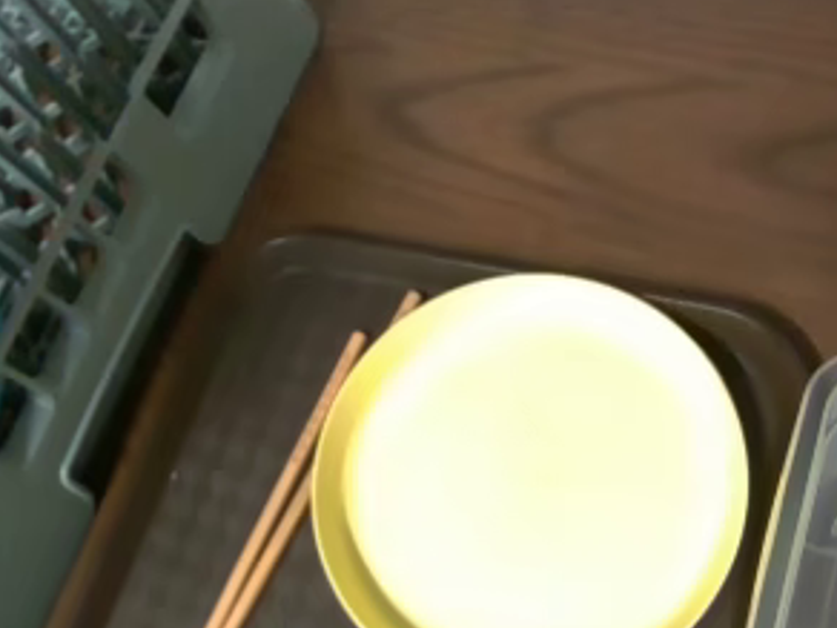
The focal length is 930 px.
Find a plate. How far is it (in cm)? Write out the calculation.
Position in the image: (531, 486)
Opposite edges: (313, 488), (746, 488)
Apparent span = 746 − 313 = 433 px
Actual span ≈ 18.5 cm
Depth = focal length × actual span ÷ apparent span = 930 × 18.5 ÷ 433 = 39.7 cm
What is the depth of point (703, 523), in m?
0.375
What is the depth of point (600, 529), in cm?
39.1
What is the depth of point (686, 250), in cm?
43.0
